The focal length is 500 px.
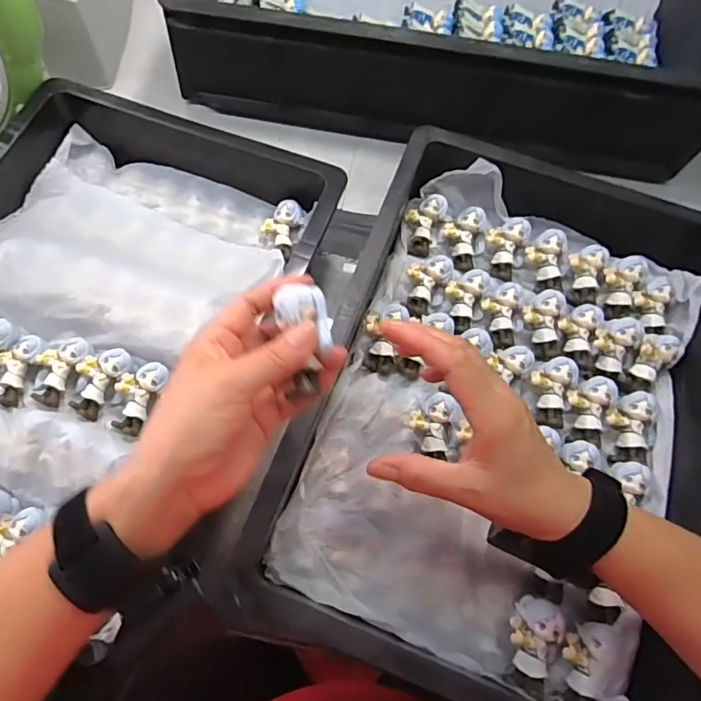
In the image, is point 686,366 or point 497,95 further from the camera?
point 497,95

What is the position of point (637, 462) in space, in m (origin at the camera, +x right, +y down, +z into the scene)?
(0.223, 0.091, 0.418)

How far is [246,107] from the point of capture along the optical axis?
1.956ft

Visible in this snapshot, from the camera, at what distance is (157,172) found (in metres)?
0.502

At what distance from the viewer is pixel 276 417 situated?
0.279 meters

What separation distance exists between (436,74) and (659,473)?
433 millimetres

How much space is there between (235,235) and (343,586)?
13.22 inches

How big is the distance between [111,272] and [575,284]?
1.407 ft

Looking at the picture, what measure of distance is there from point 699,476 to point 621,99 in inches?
14.01

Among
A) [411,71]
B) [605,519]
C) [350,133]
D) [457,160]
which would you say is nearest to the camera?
[605,519]

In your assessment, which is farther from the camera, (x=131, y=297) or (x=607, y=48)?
(x=607, y=48)

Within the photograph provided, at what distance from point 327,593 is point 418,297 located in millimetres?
268

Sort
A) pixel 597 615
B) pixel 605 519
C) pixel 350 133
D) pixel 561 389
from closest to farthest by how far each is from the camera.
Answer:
pixel 605 519, pixel 597 615, pixel 561 389, pixel 350 133

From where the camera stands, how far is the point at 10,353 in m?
0.386

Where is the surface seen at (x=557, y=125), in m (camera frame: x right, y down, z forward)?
(0.214, -0.236, 0.573)

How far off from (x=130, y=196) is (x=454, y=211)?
0.326m

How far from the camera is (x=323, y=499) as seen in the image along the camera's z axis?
0.398 m

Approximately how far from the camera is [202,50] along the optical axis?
0.538 meters

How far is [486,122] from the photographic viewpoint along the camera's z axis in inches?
22.92

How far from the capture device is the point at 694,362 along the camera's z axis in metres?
0.450

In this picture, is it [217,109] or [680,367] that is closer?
[680,367]

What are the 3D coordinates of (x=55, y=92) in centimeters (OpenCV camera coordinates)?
(-27.7, -24.0, 44.9)

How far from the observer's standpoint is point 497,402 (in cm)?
28.6
